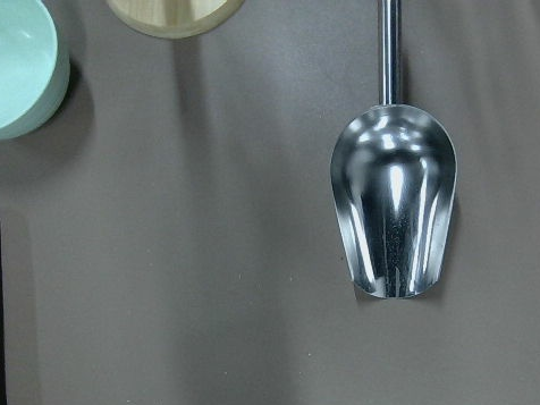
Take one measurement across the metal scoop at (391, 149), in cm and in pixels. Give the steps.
Physical size: about 9.0 cm
Opposite edges: (335, 149), (453, 149)
Size in the image = 453 - 335 = 118 px
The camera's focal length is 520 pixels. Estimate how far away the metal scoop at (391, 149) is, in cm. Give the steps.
Depth = focal length * physical size / size in the image = 520 * 9.0 / 118 = 39.7 cm
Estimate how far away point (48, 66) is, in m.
0.468
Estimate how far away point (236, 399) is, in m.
0.428
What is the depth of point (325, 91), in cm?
45.3
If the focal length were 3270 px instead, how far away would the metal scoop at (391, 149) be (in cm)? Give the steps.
Depth = focal length * physical size / size in the image = 3270 * 9.0 / 118 = 249.4 cm
